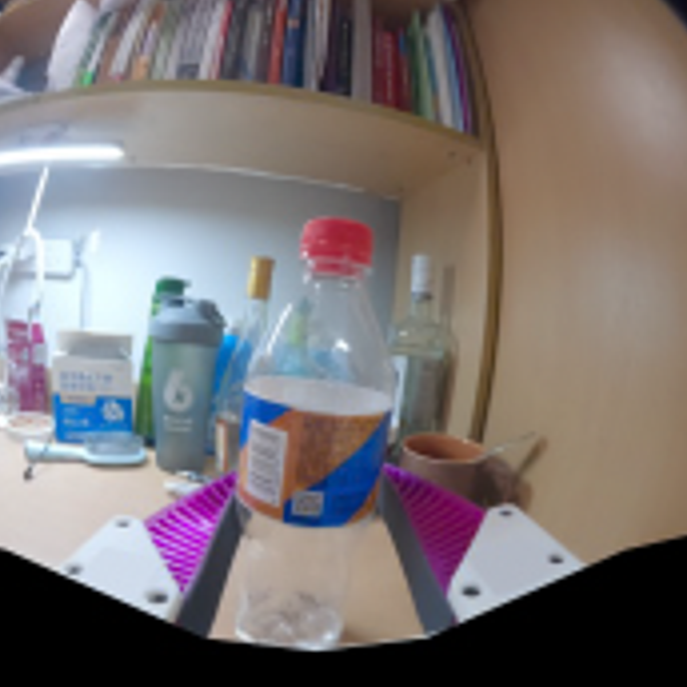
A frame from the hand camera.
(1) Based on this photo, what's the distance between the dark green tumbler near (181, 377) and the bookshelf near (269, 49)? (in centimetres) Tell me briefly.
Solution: distance from the dark green tumbler near (181, 377) to the bookshelf near (269, 49) is roughly 45.3 cm
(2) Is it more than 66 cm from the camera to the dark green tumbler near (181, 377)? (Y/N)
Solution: N
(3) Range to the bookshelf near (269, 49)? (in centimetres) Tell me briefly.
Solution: The depth of the bookshelf near (269, 49) is 33.6 cm.
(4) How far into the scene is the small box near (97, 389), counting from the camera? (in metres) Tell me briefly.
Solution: In camera coordinates, the small box near (97, 389) has a depth of 0.401 m.
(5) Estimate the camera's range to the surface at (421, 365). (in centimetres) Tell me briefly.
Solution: Along the camera's viewing axis, the surface at (421, 365) is 45.2 cm out.
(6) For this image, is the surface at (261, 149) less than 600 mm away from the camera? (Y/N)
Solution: Y
